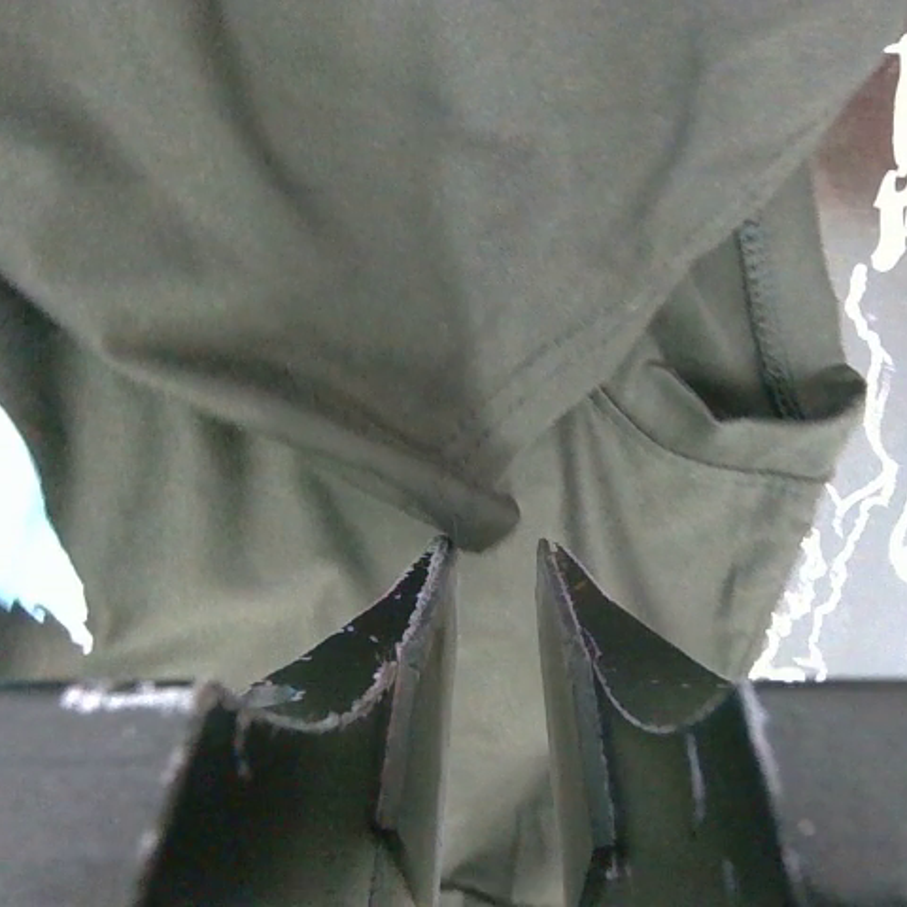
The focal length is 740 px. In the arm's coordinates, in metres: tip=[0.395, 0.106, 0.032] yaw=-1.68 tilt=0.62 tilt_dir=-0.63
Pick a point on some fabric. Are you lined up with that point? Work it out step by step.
Fabric: at (316, 284)
Spot straight below the gripper: (471, 528)
Error right in the image ≈ -0.029 m
Error up in the image ≈ 0.054 m
Image right, in the arm's axes = (cos(yaw), sin(yaw)) = (cos(-1.68), sin(-1.68)) = (-0.109, -0.994)
Image up, in the arm's axes = (-sin(yaw), cos(yaw)) = (0.994, -0.109)
Move = error right × image right + error up × image up = -0.029 × (-0.109, -0.994) + 0.054 × (0.994, -0.109) = (0.057, 0.023) m
New position = tip + move = (0.395, 0.106) + (0.057, 0.023) = (0.452, 0.129) m
Distance to move = √(0.057² + 0.023²) = 0.061 m
Lined up (within 0.02 m)? 0.061 ≥ 0.02, so no
